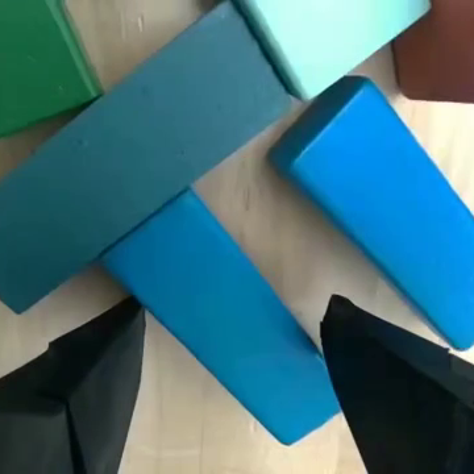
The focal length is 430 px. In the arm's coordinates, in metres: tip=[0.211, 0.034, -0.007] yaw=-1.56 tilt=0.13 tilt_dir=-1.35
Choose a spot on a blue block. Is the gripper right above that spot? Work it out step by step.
Blue block: at (216, 316)
Going straight down, the gripper lands at: (239, 311)
Gap right in the picture ≈ -0.007 m
Gap up in the picture ≈ 0.004 m
Picture right, in the arm's axes = (cos(yaw), sin(yaw)) = (cos(-1.56), sin(-1.56)) = (0.011, -1.000)
Picture up, in the arm's axes = (-sin(yaw), cos(yaw)) = (1.000, 0.011)
Move = gap right × picture right + gap up × picture up = -0.007 × (0.011, -1.000) + 0.004 × (1.000, 0.011) = (0.004, 0.007) m
Target = tip + move = (0.211, 0.034) + (0.004, 0.007) = (0.215, 0.041) m
Distance to move = √(0.004² + 0.007²) = 0.008 m
Lined up (within 0.02 m)? 0.008 < 0.02, so yes
